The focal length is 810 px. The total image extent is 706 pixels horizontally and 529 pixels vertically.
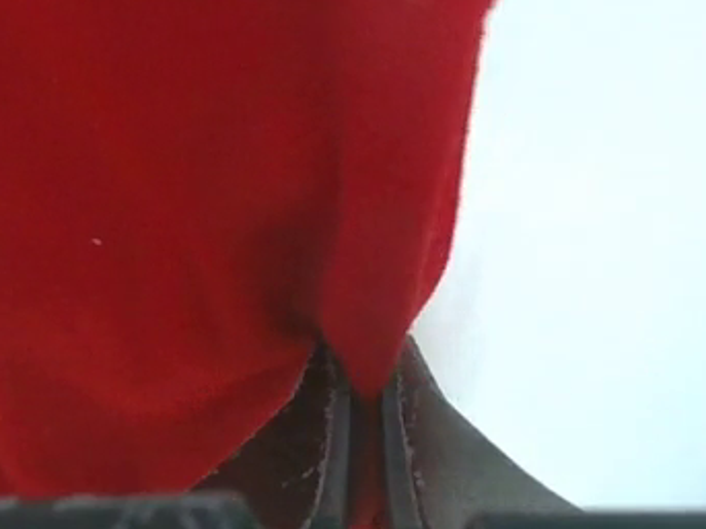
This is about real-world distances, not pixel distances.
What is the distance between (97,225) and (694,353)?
18.6cm

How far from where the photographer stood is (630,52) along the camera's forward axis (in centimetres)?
21.1

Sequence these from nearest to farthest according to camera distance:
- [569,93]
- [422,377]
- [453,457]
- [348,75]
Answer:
[453,457], [422,377], [348,75], [569,93]

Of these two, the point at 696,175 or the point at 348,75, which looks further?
the point at 696,175

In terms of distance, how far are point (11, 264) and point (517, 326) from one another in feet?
0.438

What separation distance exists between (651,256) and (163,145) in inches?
5.81

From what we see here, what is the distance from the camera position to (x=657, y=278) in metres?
0.238

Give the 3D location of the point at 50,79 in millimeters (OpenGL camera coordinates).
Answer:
(-60, 37, -159)

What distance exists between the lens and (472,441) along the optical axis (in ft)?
0.308

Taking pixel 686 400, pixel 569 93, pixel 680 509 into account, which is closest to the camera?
pixel 680 509

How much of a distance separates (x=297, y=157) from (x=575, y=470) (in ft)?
0.509

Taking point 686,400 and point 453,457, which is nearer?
point 453,457

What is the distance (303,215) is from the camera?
0.513ft

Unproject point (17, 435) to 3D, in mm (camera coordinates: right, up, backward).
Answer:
(-78, -40, -188)

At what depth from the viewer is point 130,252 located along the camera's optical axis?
0.171 m

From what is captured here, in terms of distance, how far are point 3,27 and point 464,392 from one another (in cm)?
15.0

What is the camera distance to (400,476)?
8.5 centimetres

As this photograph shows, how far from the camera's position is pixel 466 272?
0.714 feet

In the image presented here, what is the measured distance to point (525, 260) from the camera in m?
0.222

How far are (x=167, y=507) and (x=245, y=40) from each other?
0.429ft

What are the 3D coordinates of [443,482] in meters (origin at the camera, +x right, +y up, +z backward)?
(0.009, -0.022, -0.081)

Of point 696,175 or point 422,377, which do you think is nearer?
point 422,377

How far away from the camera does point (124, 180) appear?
16.6 centimetres
